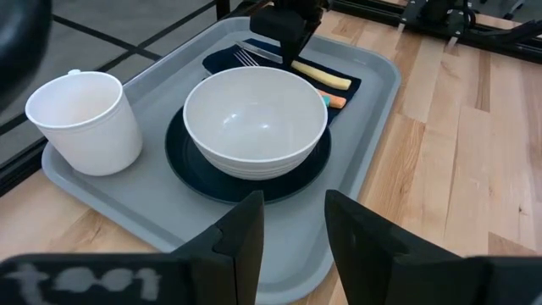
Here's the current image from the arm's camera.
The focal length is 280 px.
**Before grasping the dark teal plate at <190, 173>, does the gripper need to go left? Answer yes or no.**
yes

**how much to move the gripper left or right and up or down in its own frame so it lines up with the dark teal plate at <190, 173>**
left by 10.1 centimeters, down by 6.7 centimeters

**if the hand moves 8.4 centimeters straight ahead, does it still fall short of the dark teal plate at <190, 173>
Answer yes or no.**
yes

